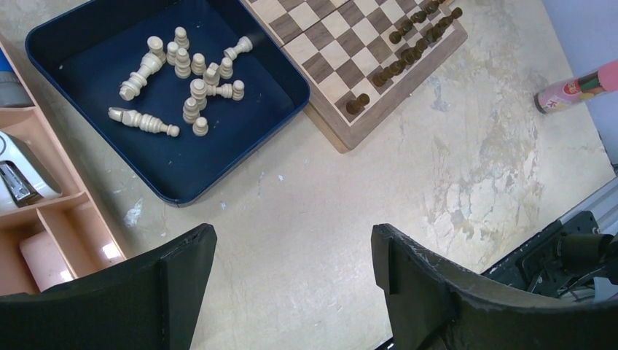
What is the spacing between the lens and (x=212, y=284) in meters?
0.320

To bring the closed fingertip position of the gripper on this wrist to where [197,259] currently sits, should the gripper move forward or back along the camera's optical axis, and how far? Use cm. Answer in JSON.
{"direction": "back", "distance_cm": 2.5}

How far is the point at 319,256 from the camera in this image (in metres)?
0.365

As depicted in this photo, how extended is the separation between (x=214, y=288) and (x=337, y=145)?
21.1 cm

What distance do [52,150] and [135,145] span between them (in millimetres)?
67

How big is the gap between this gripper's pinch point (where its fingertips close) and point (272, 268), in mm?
213

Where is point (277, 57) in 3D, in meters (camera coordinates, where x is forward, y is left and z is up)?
(0.336, 0.039, 0.130)

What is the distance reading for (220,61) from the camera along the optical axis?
356 mm

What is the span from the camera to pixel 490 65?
0.519 m

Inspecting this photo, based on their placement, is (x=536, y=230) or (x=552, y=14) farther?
(x=552, y=14)

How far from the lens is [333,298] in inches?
14.29

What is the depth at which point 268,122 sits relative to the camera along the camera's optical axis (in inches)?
14.34

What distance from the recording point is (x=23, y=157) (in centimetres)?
23.6

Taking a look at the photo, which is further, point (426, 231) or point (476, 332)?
point (426, 231)

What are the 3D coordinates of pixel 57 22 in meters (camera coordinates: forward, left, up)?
(0.258, 0.212, 0.129)

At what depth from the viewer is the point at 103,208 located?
273 mm

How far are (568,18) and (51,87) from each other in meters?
0.851

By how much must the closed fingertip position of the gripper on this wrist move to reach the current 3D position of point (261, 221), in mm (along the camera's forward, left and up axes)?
(199, 50, -23)

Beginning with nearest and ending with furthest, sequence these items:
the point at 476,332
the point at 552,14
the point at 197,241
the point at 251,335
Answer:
the point at 476,332 → the point at 197,241 → the point at 251,335 → the point at 552,14

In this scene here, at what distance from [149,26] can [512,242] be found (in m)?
0.566

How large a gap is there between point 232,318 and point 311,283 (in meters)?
0.092

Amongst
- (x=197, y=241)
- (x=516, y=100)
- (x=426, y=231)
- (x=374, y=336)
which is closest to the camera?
(x=197, y=241)

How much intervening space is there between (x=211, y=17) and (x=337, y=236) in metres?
0.294

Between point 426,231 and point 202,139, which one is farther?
point 426,231

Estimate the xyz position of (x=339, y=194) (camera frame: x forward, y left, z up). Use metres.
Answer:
(0.386, -0.031, -0.020)

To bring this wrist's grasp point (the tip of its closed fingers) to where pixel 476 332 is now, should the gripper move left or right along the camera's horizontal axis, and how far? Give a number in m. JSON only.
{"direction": "right", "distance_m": 0.040}

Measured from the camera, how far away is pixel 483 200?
1.536 ft
